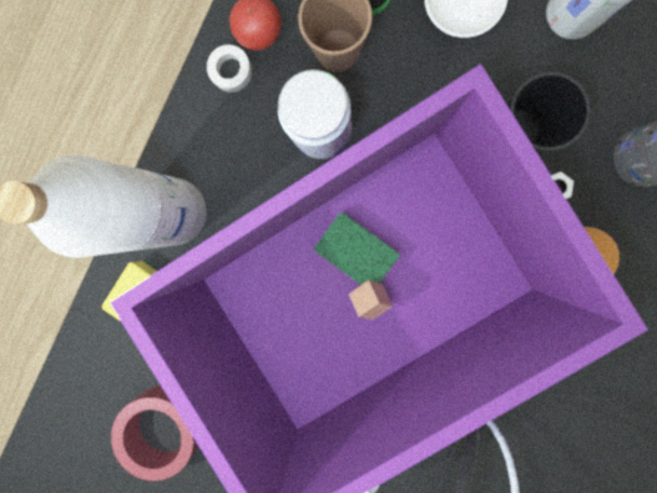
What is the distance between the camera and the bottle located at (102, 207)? About 408 mm.
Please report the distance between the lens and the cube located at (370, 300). About 583 mm.
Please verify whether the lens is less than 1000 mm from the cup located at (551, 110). Yes.
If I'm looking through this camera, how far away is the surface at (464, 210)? About 637 mm.
